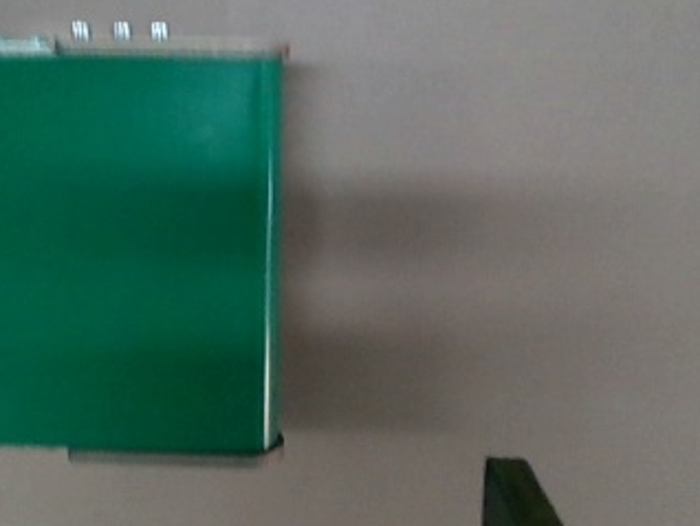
pixel (518,12) range from camera ... 357 mm
pixel (243,320) depth ... 321 mm
Distance (pixel (243,320), pixel (665,78)) ... 207 mm
